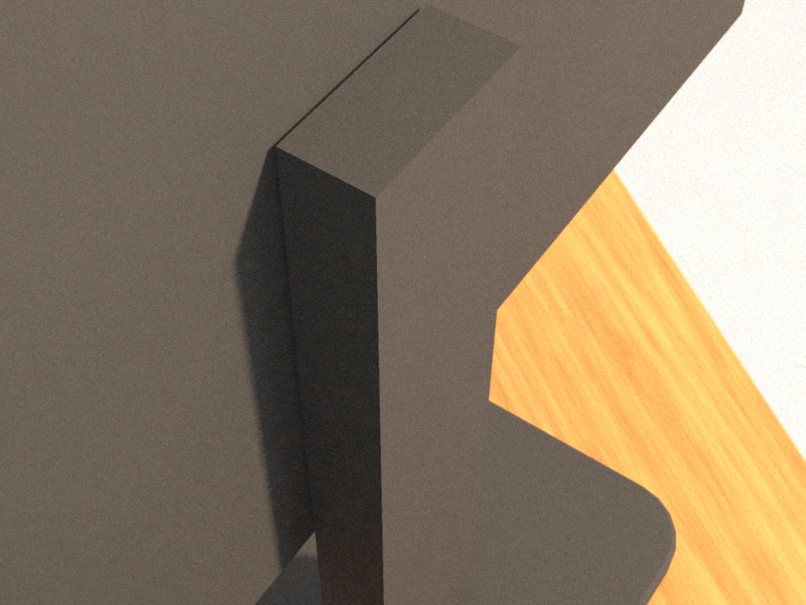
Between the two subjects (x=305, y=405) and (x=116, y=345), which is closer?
(x=116, y=345)

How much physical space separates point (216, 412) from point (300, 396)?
0.04m

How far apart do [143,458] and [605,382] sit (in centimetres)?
32.3

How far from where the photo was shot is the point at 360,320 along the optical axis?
298 mm

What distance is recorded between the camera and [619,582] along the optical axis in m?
0.51

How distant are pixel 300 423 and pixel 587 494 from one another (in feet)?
0.69

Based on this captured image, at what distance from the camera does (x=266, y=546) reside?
37.4 centimetres

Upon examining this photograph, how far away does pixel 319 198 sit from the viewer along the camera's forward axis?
275mm

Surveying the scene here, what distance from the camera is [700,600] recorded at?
1.685 ft

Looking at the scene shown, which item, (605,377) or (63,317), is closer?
(63,317)

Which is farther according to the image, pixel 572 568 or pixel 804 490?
pixel 804 490

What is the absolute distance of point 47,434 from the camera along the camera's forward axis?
0.826 feet

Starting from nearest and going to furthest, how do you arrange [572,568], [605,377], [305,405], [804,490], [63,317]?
[63,317] < [305,405] < [572,568] < [804,490] < [605,377]

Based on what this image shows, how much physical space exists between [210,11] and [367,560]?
0.657ft

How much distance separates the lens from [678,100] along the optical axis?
1.91 metres

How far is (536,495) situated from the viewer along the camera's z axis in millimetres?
531

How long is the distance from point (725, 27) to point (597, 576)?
8.85 inches

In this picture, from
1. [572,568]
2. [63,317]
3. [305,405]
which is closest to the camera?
[63,317]

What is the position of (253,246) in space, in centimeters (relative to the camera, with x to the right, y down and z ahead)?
(-3.2, -1.2, 28.7)

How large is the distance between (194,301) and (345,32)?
0.210 ft

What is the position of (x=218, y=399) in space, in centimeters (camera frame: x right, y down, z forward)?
(-4.2, 2.2, 30.6)

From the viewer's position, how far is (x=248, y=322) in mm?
301

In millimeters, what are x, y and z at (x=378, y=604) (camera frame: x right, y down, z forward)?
(-8, 92, 406)
